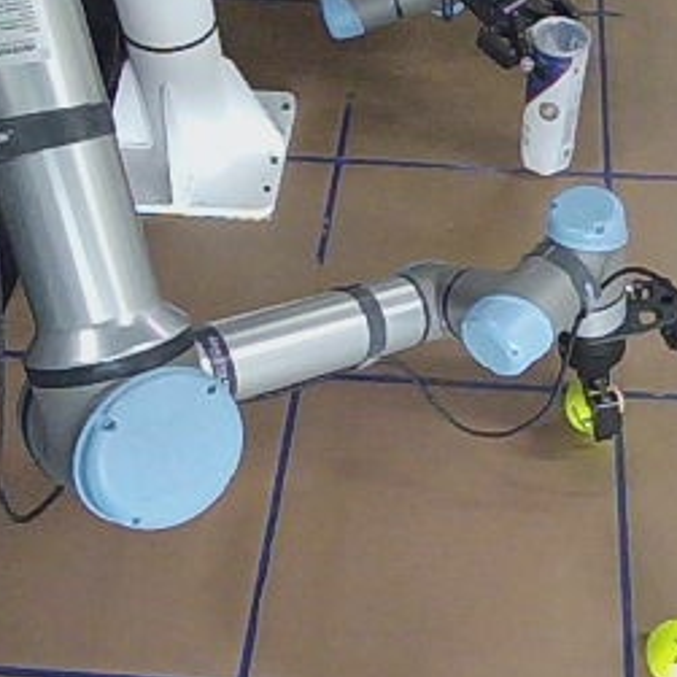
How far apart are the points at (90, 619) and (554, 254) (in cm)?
61.8
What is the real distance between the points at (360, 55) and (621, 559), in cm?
96.9
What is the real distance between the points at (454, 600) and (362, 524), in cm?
13.8
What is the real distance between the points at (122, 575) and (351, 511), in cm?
26.1
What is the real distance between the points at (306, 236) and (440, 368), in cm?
29.8
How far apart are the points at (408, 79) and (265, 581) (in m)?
0.883
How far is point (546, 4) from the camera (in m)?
1.331
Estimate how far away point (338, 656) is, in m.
1.038
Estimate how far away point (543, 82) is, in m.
1.317
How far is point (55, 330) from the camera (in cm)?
65.8
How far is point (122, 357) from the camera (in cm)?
64.8
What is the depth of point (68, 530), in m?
1.126
